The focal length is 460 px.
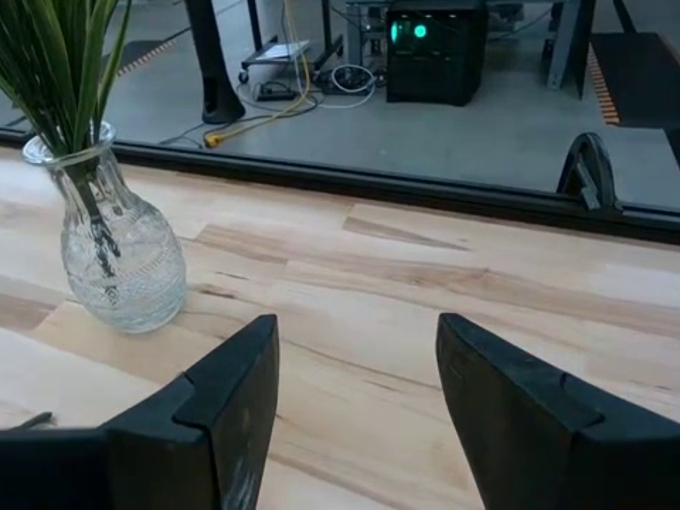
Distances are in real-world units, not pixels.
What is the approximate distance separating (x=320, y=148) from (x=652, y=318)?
227.2 cm

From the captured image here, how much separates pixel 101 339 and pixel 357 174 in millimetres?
256

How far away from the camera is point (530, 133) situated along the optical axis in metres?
2.41

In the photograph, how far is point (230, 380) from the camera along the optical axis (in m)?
0.07

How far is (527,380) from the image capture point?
0.07m

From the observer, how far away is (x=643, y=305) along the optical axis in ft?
1.01

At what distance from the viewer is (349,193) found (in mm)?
430

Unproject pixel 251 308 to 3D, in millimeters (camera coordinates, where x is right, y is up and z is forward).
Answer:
(-64, -38, 327)

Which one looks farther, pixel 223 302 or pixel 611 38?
pixel 611 38

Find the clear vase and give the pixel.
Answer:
(121,247)

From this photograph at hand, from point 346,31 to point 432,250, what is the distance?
3.17 meters

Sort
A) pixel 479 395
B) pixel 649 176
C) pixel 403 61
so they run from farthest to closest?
1. pixel 403 61
2. pixel 649 176
3. pixel 479 395

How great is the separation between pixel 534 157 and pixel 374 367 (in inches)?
86.36

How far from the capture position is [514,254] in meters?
0.35

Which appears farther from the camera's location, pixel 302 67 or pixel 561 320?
pixel 302 67

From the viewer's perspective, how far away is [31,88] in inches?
8.21

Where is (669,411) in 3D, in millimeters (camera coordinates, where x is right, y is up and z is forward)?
(174, -83, 251)

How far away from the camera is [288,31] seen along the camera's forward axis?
3.40 metres
